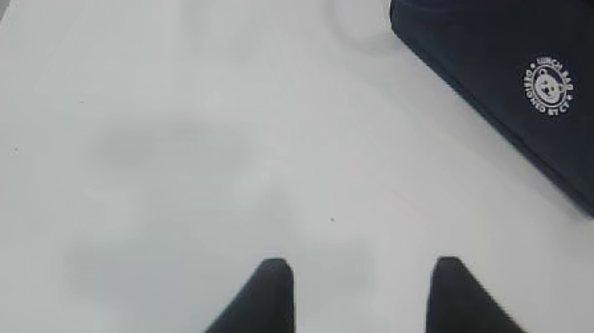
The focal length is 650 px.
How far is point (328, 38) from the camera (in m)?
0.504
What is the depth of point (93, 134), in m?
0.453
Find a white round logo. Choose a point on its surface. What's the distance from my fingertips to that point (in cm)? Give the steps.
Where the fingertips would meet: at (362, 325), depth ≈ 12.0 cm
White round logo: at (549, 87), depth ≈ 37.1 cm
Forward = object depth - fingertip depth = 37.1 - 12.0 = 25.1 cm
Right of the fingertips ≈ 11.2 cm
Down from the fingertips ≈ -6.1 cm
Total distance = sqrt(forward^2 + right^2 + down^2) = sqrt(25.1^2 + 11.2^2 + (-6.1)^2) = 28.2 cm
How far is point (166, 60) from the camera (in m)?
0.495
